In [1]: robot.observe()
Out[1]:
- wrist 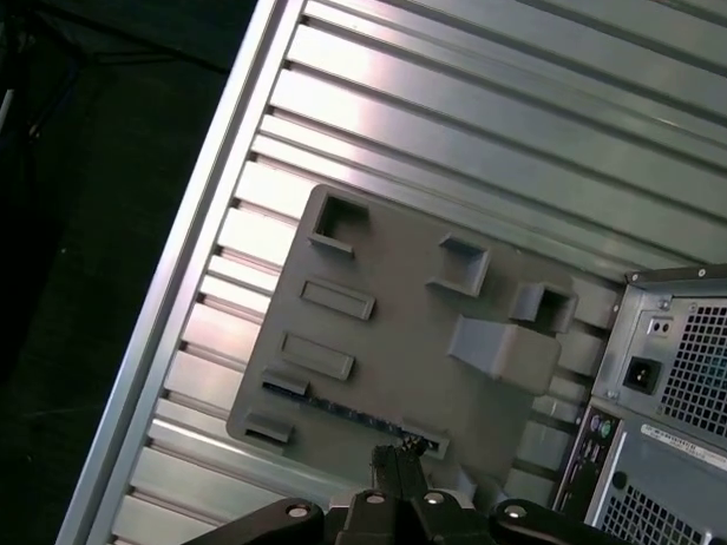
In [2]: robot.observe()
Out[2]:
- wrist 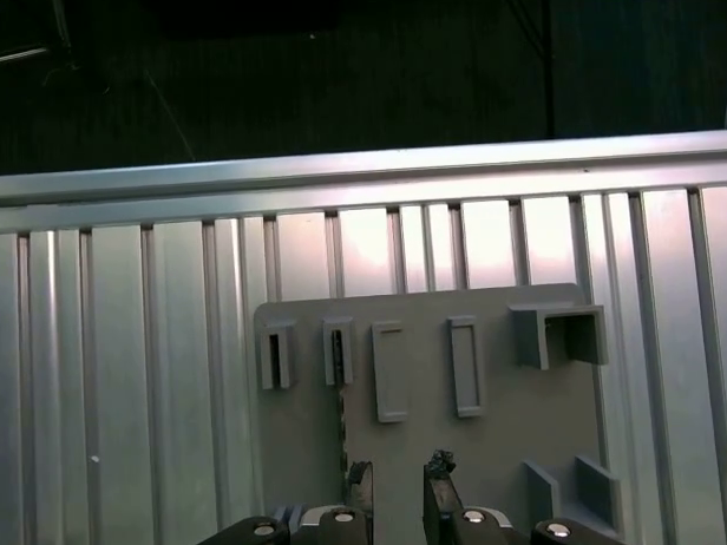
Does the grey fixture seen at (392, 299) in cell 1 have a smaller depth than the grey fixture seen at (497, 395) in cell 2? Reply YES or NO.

NO

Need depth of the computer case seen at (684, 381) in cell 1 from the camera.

286 mm

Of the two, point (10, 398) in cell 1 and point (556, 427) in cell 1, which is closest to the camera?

point (556, 427) in cell 1

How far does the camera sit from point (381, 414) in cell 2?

273 mm

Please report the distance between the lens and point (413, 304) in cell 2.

290 mm

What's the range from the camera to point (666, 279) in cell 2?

299 mm

